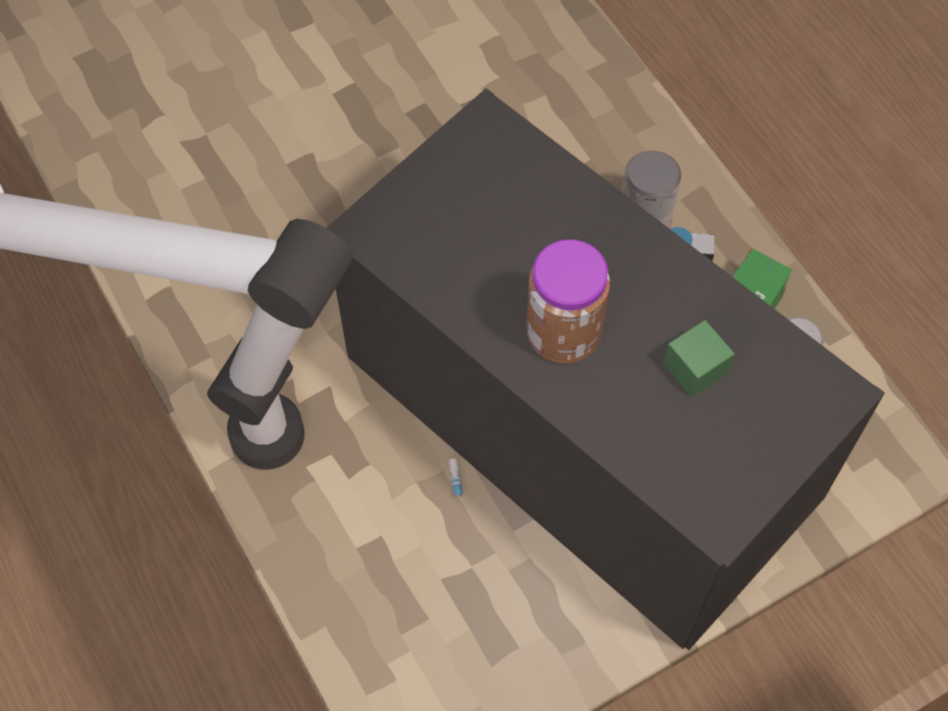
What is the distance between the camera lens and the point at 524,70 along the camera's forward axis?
196.7 cm

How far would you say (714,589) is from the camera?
1.437 meters

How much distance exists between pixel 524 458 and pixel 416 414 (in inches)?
8.45

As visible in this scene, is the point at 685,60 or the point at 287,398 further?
the point at 685,60

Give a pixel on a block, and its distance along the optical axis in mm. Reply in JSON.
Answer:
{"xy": [698, 358], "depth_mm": 1417}

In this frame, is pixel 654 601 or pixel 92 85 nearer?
pixel 654 601

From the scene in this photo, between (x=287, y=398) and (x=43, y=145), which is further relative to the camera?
(x=43, y=145)

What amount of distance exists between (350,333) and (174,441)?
3.211 feet

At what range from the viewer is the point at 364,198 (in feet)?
5.080

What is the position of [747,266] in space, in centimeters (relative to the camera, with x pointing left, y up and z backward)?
(-31.9, 10.4, -176.0)

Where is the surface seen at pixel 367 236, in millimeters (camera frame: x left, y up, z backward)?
(107, 121, -1529)

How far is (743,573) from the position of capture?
1.534m

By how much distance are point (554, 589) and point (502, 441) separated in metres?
0.193

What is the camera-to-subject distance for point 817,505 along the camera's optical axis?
168.8 centimetres

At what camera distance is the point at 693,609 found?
150.9 cm

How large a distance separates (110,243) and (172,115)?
2.126ft

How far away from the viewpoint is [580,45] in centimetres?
198.5

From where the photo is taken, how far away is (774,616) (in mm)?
2456
